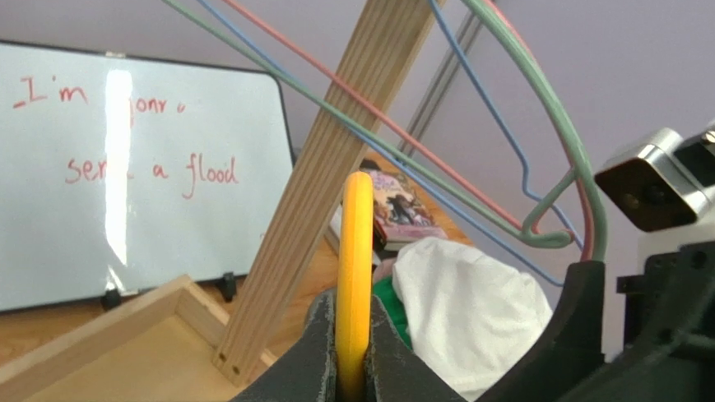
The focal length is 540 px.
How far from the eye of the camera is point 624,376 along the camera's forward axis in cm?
18.3

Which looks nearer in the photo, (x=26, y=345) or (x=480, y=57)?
(x=26, y=345)

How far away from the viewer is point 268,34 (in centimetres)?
85.7

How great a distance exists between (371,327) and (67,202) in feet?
1.901

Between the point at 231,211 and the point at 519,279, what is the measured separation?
1.248 ft

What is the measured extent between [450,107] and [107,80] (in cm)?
70.8

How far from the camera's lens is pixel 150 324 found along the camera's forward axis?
603 mm

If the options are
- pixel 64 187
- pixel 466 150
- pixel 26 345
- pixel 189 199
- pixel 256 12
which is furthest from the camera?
pixel 466 150

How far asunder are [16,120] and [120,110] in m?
0.113

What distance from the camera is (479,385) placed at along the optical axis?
541mm

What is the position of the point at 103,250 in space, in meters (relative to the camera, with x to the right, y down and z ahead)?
(-0.291, 0.057, 0.605)

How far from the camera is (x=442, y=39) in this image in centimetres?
108.5

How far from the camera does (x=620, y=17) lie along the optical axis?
0.877 meters

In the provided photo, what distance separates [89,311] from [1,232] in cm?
12.3

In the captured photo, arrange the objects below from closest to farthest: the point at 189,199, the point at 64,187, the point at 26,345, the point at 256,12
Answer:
the point at 26,345 < the point at 64,187 < the point at 189,199 < the point at 256,12

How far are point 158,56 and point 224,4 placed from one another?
0.393 feet

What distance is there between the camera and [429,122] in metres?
1.201

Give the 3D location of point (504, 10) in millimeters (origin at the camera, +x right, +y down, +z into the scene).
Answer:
(279, -359, 1040)

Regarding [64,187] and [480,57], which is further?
[480,57]

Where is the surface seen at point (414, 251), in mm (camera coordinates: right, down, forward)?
(72, 65, 676)

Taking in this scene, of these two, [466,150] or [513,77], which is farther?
[466,150]

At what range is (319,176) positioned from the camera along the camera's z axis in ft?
1.452

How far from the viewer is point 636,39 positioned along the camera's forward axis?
0.860 metres
